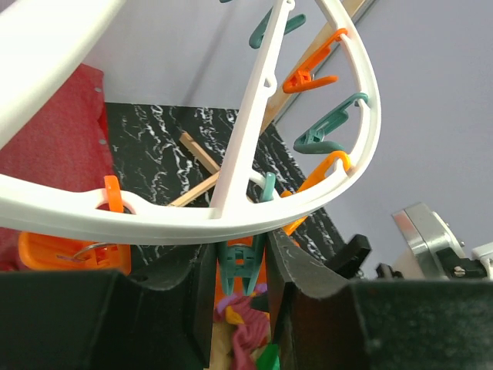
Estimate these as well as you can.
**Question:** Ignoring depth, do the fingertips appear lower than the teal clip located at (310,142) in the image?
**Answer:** Yes.

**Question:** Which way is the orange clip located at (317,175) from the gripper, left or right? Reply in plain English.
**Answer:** I'm going with right.

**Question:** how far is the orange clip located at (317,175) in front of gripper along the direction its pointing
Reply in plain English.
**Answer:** About 24mm, forward only.

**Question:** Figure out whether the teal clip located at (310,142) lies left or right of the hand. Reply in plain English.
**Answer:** Right.

